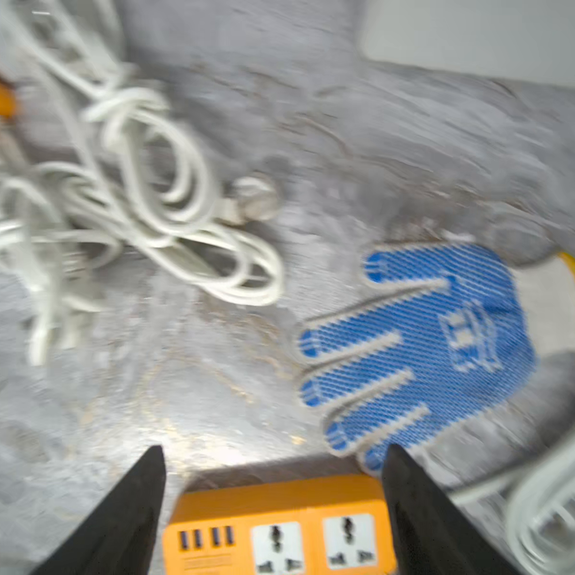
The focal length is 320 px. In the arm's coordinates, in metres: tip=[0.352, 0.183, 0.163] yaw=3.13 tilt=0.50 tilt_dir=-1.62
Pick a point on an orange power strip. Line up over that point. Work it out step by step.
Orange power strip: pixel (309, 525)
Where the gripper would land: (277, 361)
Error right in the picture ≈ 0.022 m
Error up in the picture ≈ -0.100 m
Picture right, in the arm's axes = (cos(yaw), sin(yaw)) = (cos(3.13), sin(3.13)) = (-1.000, 0.012)
Picture up, in the arm's axes = (-sin(yaw), cos(yaw)) = (-0.012, -1.000)
Move = error right * picture right + error up * picture up = 0.022 * (-1.000, 0.012) + (-0.100) * (-0.012, -1.000) = (-0.021, 0.100) m
New position = tip + move = (0.352, 0.183) + (-0.021, 0.100) = (0.331, 0.283) m
Distance to move = sqrt((-0.021)^2 + 0.100^2) = 0.102 m
Lined up already (within 0.02 m)? 0.102 >= 0.02, so no
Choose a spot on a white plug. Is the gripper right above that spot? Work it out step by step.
White plug: pixel (350, 546)
Where the gripper would land: (277, 361)
Error right in the picture ≈ 0.050 m
Error up in the picture ≈ -0.113 m
Picture right, in the arm's axes = (cos(yaw), sin(yaw)) = (cos(3.13), sin(3.13)) = (-1.000, 0.012)
Picture up, in the arm's axes = (-sin(yaw), cos(yaw)) = (-0.012, -1.000)
Move = error right * picture right + error up * picture up = 0.050 * (-1.000, 0.012) + (-0.113) * (-0.012, -1.000) = (-0.049, 0.114) m
New position = tip + move = (0.352, 0.183) + (-0.049, 0.114) = (0.303, 0.297) m
Distance to move = sqrt((-0.049)^2 + 0.114^2) = 0.124 m
Lined up (within 0.02 m)? 0.124 >= 0.02, so no
